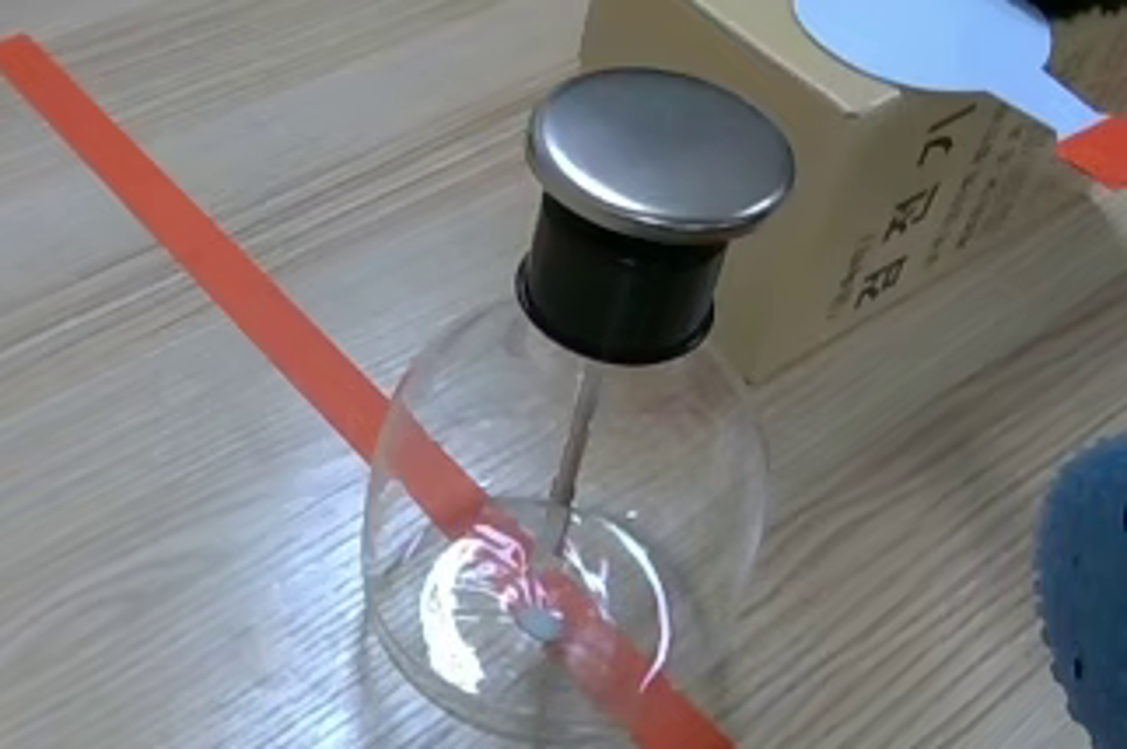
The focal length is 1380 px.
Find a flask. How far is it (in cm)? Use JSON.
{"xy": [600, 449], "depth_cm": 28.5}
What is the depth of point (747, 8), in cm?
37.0
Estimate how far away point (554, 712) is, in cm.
33.2
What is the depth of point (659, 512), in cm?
29.1
